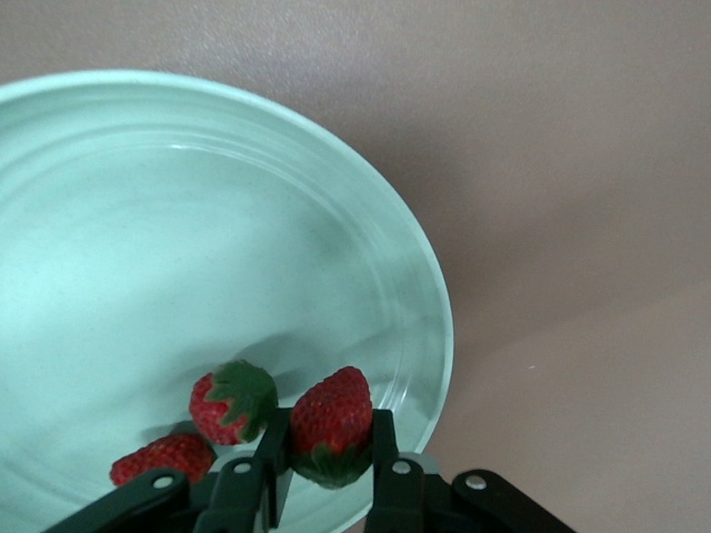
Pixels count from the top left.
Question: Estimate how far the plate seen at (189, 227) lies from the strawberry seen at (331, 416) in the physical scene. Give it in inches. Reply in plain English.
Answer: They're about 3.2 in apart.

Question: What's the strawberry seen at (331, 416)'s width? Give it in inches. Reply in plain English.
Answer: That'd be about 1.0 in.

